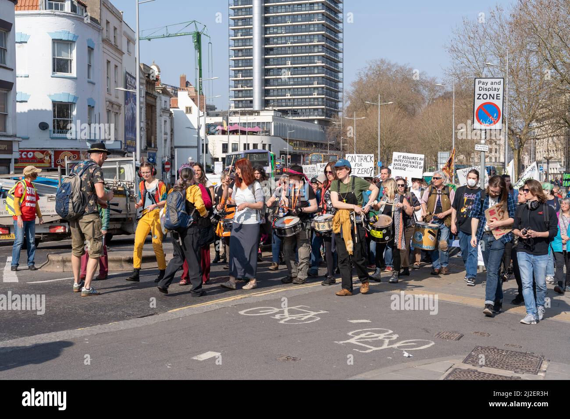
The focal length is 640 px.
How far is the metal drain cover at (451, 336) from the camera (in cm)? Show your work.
Edges: (436, 334), (462, 336)
True size ≈ 30.0 cm
Apparent size = √((462 − 436)² + (336 − 334)²) = 26 px
Distance = focal length × true size / apparent size = 640 × 30.0 / 26 = 738.5 cm
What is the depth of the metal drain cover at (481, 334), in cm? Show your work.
Edges: (472, 332), (490, 335)
True size ≈ 20.3 cm
Apparent size = √((490 − 472)² + (335 − 332)²) = 18 px
Distance = focal length × true size / apparent size = 640 × 20.3 / 18 = 721.8 cm
